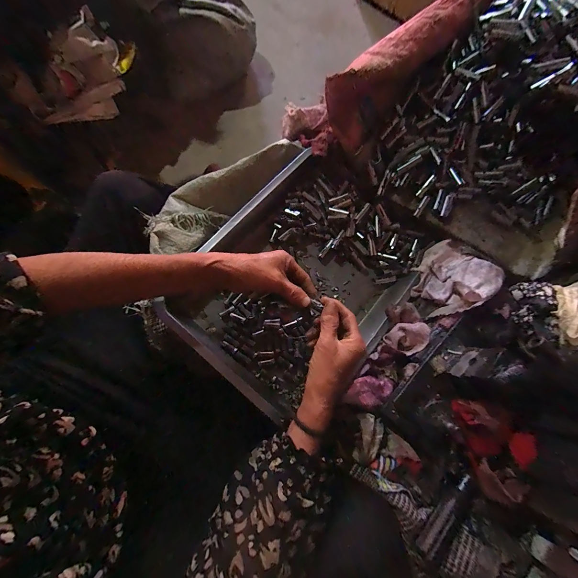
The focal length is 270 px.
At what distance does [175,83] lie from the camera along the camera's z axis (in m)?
0.926

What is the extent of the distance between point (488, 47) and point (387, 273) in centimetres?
34.4

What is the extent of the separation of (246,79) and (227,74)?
0.222ft

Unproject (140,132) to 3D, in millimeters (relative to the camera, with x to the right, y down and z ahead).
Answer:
(-509, -537, 922)

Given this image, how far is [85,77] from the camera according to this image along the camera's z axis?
0.740 m

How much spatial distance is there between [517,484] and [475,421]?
0.082m

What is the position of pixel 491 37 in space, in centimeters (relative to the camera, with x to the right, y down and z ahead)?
(28.2, -35.0, 37.3)

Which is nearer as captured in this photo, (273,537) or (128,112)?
(273,537)

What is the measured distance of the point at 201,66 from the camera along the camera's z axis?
93.2 centimetres

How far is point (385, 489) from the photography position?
1.063 feet

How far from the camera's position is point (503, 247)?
0.401 metres

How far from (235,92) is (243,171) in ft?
2.598

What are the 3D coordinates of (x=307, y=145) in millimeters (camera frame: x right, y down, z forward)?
(31, -243, 454)

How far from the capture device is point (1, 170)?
0.759 meters

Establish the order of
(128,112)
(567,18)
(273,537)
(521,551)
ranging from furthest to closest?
(128,112)
(567,18)
(521,551)
(273,537)

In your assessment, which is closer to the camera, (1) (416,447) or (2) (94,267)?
(2) (94,267)

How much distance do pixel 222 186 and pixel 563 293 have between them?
477 mm

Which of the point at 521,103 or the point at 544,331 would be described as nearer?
the point at 544,331

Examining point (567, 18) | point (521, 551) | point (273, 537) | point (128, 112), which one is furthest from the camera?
point (128, 112)

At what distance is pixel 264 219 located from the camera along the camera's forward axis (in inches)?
17.22

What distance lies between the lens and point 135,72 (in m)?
0.846

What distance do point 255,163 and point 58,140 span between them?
75.8 cm

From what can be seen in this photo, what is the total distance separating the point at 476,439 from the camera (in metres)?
0.309
